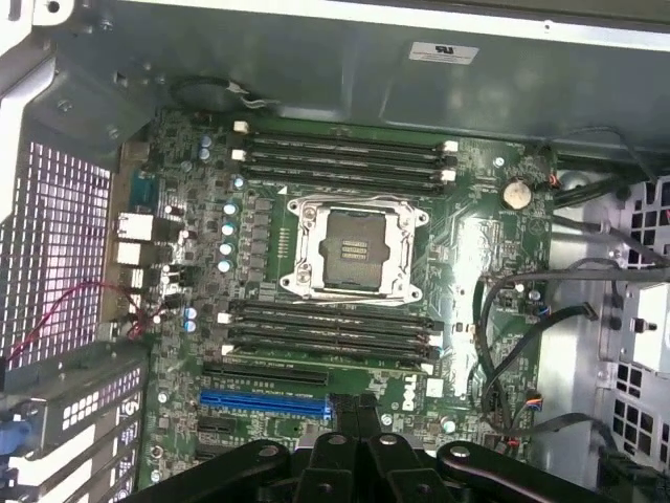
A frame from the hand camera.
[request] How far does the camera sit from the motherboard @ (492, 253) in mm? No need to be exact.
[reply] 302 mm
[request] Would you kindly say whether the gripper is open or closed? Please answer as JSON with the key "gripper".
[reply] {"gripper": "closed"}
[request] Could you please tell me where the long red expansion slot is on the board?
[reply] The long coloured slot is blue, at the lower left.
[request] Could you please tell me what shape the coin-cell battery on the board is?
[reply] The coin-cell battery is round, like a flat disc.
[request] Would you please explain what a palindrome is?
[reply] A palindrome is a word or phrase that reads the same forwards and backwards, such as "level".
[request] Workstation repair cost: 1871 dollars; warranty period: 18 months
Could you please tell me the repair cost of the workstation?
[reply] 1871 dollars
